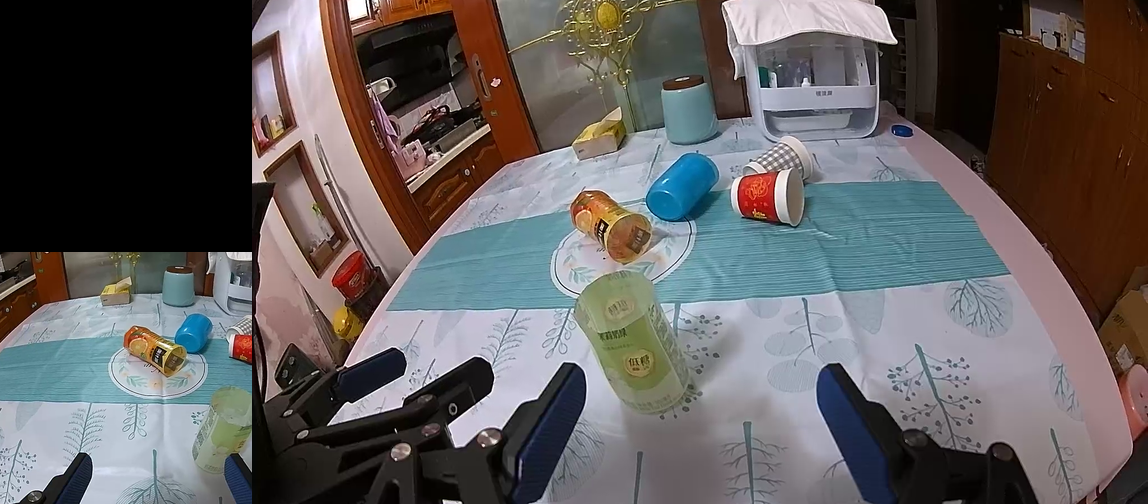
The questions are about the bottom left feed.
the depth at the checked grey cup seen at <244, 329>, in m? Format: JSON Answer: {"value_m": 0.42}
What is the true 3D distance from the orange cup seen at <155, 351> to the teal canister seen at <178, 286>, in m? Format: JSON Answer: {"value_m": 0.37}
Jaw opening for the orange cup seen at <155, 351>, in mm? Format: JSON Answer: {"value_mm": 56}
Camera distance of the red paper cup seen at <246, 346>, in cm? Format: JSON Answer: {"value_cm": 38}
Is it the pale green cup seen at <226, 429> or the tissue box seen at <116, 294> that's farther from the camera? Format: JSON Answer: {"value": "tissue box"}
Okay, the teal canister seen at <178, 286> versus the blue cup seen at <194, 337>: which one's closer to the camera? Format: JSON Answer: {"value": "blue cup"}
